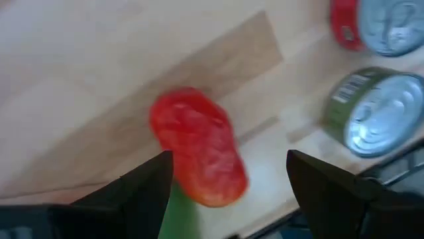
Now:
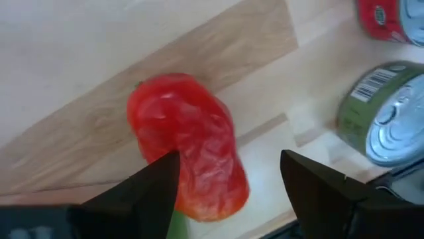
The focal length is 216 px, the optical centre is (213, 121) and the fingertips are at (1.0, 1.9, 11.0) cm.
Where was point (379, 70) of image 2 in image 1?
[355, 76]
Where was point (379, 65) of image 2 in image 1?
[355, 71]
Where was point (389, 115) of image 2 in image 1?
[364, 114]
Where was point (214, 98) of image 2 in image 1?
[215, 106]
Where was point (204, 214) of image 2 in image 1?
[212, 200]
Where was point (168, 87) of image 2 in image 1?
[179, 98]
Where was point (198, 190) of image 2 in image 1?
[206, 179]
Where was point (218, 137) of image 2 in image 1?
[220, 136]
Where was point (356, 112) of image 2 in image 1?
[337, 112]
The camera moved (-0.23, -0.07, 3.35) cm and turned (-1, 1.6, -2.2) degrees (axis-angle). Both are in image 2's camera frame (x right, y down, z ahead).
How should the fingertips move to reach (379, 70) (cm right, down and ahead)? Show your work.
Same point in image 1: (355, 76)
Lens distortion: small
Corrected for the turn = (355, 76) rotated by (1, -1.6, 2.2) degrees = (349, 78)
Disparity in x = 349 - 379 = -30 px
Pixels from centre = 349 - 213 = 136 px
Depth = (focal length × move right - pixels from centre × move ahead) / disparity = (216 × (-0.23) - 136 × 3.35) / (-30) = (-49.68 - 455.6) / (-30) = -505.28 / (-30) = 16.8 cm
Right of the camera ≈ 13.2 cm
Down from the camera ≈ -4.1 cm
From the fingertips = (right, down, depth) - fingertips = (13.2, -4.1, 16.8) - (1.0, 1.9, 11.0) = (12.2, -6.0, 5.8) cm
Between the fingers? no
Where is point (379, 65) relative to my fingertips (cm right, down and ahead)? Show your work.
Same point in image 1: (355, 71)
Lens distortion: small
Corrected for the turn = (355, 71) rotated by (1, -1.6, 2.2) degrees = (349, 73)
Disparity in x = 349 - 379 = -30 px
Pixels from centre = 349 - 213 = 136 px
Depth = (focal length × move right - pixels from centre × move ahead) / disparity = (216 × (-0.23) - 136 × 3.35) / (-30) = (-49.68 - 455.6) / (-30) = -505.28 / (-30) = 16.8 cm
Right of the camera ≈ 13.2 cm
Down from the camera ≈ -4.5 cm
From the fingertips = (right, down, depth) - fingertips = (13.2, -4.5, 16.8) - (1.0, 1.9, 11.0) = (12.2, -6.4, 5.8) cm
Between the fingers? no
